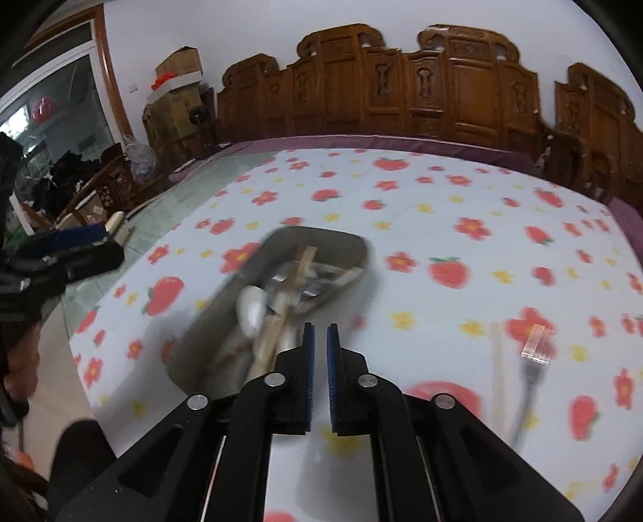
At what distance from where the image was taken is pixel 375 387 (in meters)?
0.075

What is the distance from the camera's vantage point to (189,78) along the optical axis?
4.197 ft

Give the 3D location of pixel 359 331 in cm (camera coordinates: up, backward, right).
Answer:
(-5.8, -23.2, 3.8)

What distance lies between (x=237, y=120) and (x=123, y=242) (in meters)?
1.442

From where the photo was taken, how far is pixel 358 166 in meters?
0.526

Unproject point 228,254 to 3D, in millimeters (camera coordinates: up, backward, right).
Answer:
(26, -364, -142)

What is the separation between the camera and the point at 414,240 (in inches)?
12.29

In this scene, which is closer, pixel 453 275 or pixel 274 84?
pixel 453 275

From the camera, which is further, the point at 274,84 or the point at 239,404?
the point at 274,84

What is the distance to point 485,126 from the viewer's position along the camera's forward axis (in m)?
0.814

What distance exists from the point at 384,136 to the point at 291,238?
1059mm

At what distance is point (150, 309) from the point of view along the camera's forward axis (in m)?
0.305

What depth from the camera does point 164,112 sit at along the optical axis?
131.2 cm

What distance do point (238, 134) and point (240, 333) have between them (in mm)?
1784

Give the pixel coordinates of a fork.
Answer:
[533, 361]

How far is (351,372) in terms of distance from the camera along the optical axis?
8.8cm

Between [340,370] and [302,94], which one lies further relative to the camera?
[302,94]

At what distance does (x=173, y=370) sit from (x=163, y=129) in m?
2.008
